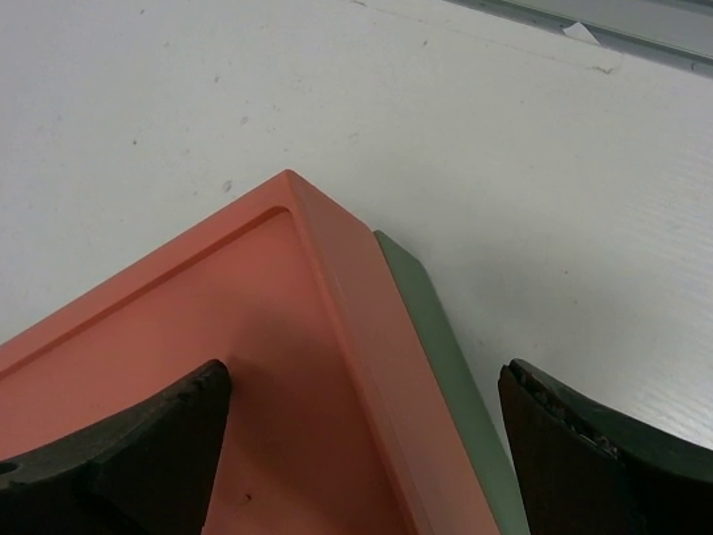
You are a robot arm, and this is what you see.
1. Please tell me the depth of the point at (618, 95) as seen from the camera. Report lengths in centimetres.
25.9 centimetres
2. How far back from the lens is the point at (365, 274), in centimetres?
17.3 centimetres
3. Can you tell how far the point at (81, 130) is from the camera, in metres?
0.419 metres
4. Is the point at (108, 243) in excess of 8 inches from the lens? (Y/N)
Y
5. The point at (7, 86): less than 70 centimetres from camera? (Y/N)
Y
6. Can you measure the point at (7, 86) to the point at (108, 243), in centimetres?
20.7 centimetres
